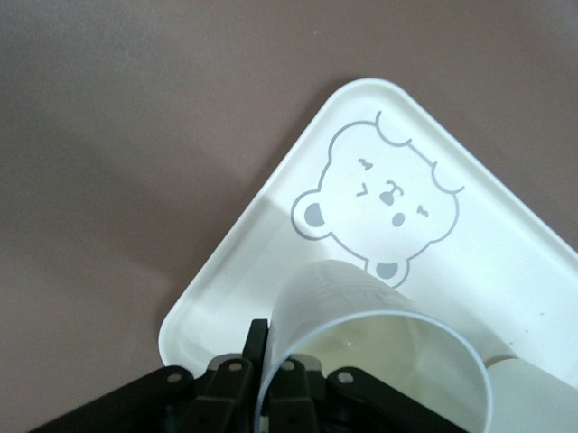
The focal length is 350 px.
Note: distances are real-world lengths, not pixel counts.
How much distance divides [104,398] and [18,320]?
0.150m

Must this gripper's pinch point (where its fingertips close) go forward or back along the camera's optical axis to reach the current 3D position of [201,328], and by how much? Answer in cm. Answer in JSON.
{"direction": "forward", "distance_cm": 5.5}

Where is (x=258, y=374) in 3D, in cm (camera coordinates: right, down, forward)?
(-1.2, 5.6, 12.7)

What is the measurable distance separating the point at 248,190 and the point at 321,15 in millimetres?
110

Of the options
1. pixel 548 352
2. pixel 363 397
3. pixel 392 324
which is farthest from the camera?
pixel 548 352

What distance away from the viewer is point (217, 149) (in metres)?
0.206

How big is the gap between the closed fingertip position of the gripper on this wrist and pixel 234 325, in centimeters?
6.5

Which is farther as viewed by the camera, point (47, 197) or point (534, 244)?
point (534, 244)

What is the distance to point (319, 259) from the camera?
0.736 feet

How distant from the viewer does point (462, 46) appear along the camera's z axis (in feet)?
0.707

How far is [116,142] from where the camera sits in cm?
19.7

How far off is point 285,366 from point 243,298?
0.344ft

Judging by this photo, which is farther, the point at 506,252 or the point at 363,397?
the point at 506,252

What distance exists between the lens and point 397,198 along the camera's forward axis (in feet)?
0.737

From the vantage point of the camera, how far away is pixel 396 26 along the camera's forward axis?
208 mm

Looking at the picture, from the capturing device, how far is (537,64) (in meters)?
0.224

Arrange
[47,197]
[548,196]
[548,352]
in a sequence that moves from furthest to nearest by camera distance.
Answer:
[548,352], [548,196], [47,197]

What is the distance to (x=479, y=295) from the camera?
247mm

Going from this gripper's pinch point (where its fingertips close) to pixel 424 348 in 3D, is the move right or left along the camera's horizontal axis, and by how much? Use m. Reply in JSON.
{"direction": "right", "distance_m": 0.069}

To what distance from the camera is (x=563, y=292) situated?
257 millimetres

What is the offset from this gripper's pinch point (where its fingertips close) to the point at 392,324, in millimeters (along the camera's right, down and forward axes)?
(61, -10, 12)

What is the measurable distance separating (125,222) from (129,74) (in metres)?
0.084

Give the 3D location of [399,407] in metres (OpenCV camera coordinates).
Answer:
(0.030, 0.053, 0.098)

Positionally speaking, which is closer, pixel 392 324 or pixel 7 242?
pixel 392 324

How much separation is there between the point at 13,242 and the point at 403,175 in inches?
9.26

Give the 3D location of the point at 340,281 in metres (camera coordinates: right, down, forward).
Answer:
(0.022, 0.029, 0.163)

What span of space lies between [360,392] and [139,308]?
0.161 meters
